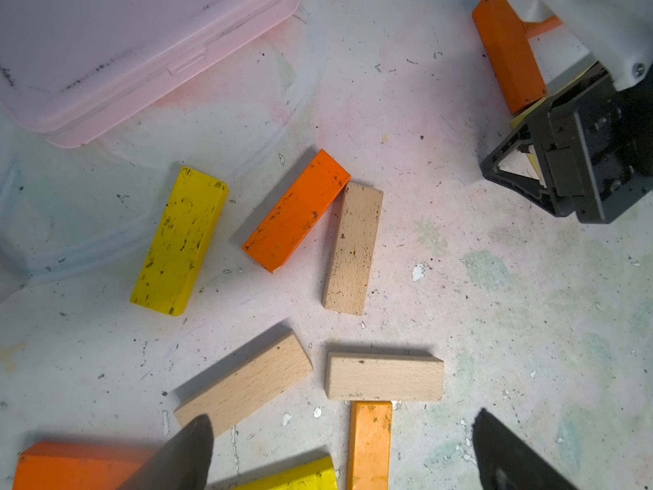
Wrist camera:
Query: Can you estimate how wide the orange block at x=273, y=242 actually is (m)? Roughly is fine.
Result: 0.03
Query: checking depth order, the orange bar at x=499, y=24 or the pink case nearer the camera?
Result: pink case
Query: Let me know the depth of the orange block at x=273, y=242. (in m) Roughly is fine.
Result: 0.19
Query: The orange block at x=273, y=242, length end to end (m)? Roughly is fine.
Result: 0.09
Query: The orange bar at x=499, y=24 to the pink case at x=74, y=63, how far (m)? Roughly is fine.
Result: 0.30
